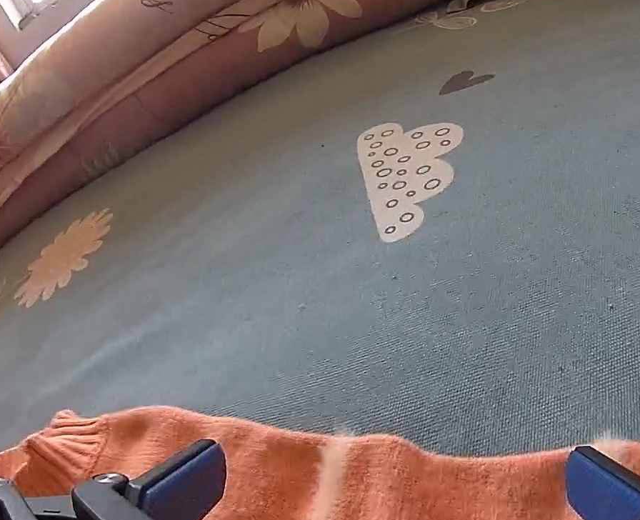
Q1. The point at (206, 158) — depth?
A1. 51.6 cm.

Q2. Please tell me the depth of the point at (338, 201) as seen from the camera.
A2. 33.1 cm.

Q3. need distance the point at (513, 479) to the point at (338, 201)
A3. 21.4 cm.

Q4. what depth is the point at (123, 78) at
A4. 63.5 cm.

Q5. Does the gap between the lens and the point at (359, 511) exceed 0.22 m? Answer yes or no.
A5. No.

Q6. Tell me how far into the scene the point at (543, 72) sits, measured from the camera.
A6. 34.0 cm.

